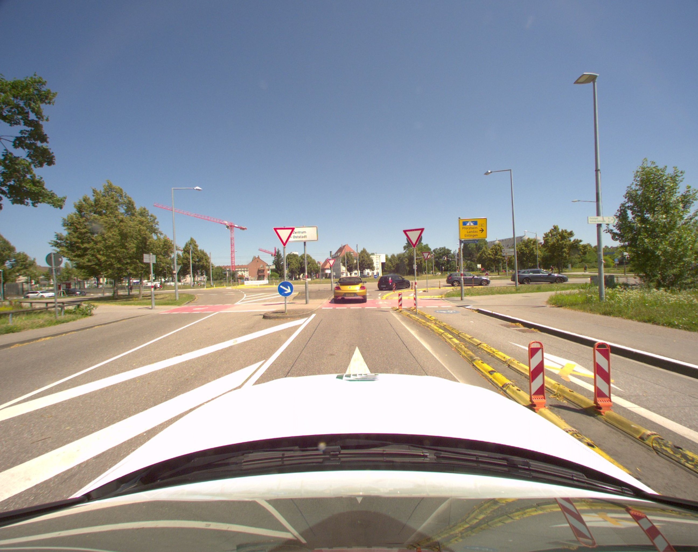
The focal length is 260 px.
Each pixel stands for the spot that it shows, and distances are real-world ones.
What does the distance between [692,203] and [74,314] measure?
2997 centimetres

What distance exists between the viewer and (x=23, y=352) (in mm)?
6582

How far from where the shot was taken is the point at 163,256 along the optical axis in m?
26.7

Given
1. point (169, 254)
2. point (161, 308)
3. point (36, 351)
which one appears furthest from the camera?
point (169, 254)

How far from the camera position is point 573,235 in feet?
171

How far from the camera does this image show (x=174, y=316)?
12.4 meters

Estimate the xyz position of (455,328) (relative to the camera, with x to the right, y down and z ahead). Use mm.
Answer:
(2651, 1405, 6823)

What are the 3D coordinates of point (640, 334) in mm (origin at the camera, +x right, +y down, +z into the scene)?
(5975, 1235, 5448)

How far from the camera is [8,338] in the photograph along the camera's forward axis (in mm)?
8114

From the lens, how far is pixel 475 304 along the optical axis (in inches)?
483

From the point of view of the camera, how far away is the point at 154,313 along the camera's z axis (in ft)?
46.7

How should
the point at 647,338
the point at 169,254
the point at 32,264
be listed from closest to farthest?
1. the point at 647,338
2. the point at 169,254
3. the point at 32,264

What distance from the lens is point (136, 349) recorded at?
20.1 feet

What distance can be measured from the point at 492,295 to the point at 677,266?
772 centimetres

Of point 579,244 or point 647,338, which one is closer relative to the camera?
point 647,338

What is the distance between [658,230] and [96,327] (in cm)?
2400

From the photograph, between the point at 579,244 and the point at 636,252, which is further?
the point at 579,244

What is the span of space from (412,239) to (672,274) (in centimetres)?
1173

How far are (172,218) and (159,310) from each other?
9990 millimetres

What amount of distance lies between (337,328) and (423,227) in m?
5.18

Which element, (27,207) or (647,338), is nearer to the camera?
(647,338)

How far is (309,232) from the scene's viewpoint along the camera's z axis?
556 inches

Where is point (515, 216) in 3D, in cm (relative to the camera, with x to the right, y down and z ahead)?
(1301, -461, 2104)
